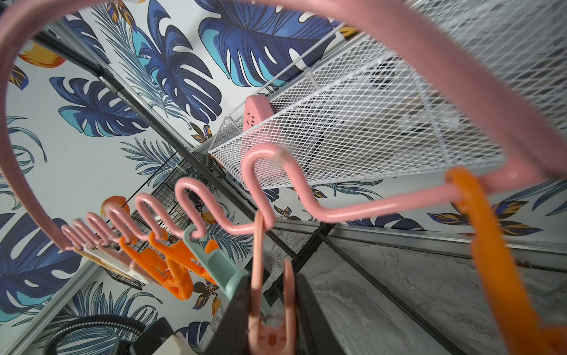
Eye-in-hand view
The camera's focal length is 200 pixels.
Give the pixel coordinates of a pink clip.
<272, 340>
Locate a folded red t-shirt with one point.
Not found
